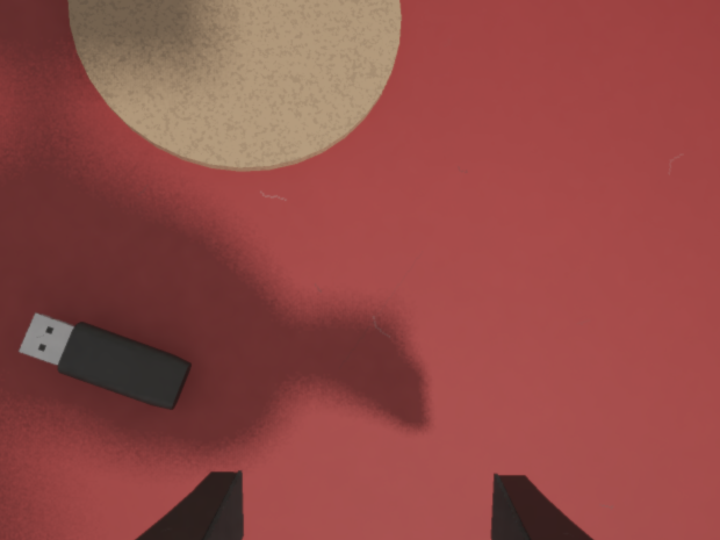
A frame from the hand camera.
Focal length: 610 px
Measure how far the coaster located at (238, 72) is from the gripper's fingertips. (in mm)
135 millimeters

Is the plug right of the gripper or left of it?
left

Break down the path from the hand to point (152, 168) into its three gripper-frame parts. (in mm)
left 67 millimeters, up 82 millimeters, forward 56 millimeters

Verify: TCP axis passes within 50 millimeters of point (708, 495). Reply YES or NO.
NO

